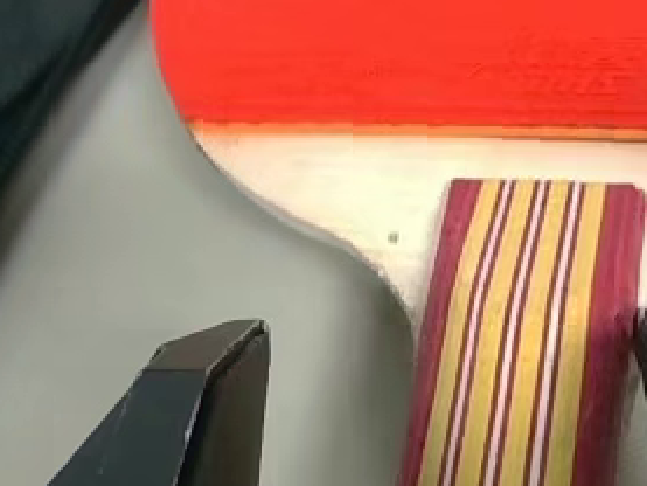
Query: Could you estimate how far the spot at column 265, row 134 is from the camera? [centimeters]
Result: 14 centimeters
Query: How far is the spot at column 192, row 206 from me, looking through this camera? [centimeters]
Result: 15 centimeters
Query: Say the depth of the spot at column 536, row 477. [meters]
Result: 0.10 meters
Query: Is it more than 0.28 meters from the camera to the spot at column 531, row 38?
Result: no
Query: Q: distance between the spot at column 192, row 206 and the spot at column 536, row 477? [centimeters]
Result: 7 centimeters
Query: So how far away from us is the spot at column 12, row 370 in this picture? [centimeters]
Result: 14 centimeters
